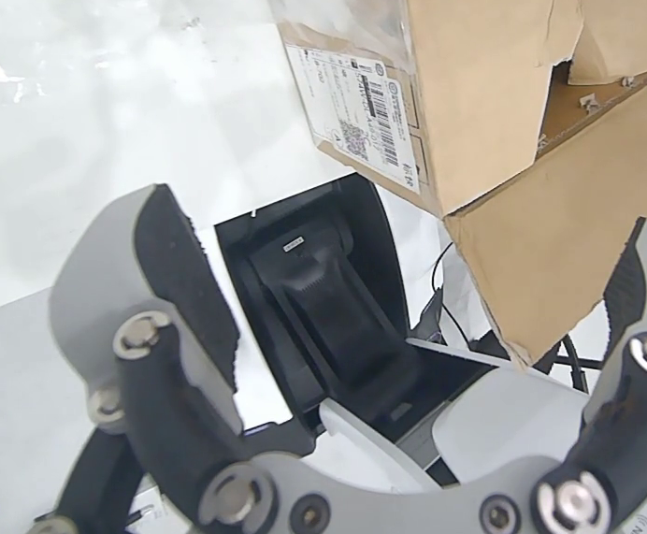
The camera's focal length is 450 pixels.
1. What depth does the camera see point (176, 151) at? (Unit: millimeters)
Roughly 330 millimeters from the viewpoint.
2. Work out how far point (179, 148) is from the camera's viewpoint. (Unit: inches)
It's about 13.0 inches away.
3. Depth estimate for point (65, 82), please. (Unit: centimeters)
It's about 27.7 centimeters away.
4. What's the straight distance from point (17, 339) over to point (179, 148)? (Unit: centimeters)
Approximately 84.4 centimeters.
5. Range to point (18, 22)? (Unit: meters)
It's about 0.251 meters away.
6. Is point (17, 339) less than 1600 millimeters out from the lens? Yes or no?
yes
